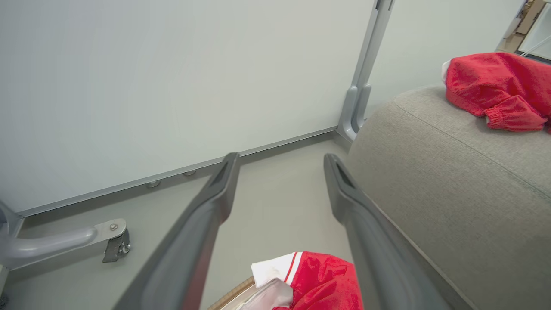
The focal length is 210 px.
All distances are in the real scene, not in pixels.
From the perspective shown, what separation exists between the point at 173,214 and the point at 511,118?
0.719 meters

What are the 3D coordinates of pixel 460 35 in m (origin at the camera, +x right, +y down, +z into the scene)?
(0.769, -0.469, 0.856)

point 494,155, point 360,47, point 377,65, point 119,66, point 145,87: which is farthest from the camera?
point 377,65

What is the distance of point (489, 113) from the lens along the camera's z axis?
32.2 centimetres

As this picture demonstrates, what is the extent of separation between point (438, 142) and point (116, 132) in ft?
2.087

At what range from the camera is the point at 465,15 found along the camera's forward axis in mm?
792

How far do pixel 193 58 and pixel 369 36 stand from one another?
52.4cm

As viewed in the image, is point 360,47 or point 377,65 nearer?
point 360,47

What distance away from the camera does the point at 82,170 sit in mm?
454

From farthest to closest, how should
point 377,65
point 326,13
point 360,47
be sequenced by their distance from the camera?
1. point 377,65
2. point 360,47
3. point 326,13

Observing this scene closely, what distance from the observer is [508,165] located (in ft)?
0.963

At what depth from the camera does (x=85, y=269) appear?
432 mm

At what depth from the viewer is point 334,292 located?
288 mm

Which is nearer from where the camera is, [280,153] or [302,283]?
[302,283]

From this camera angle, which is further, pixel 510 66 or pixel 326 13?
pixel 326 13

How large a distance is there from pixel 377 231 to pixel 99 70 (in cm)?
49.6

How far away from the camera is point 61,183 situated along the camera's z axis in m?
0.446

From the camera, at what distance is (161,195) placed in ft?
1.975

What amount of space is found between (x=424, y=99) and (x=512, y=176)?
201 mm

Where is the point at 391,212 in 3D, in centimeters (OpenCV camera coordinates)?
(24.3, 14.3, 44.5)

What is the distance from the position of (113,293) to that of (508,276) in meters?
0.691

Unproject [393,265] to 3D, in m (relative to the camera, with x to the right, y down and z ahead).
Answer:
(0.031, 0.032, 0.054)

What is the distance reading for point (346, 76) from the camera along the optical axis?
2.254 ft
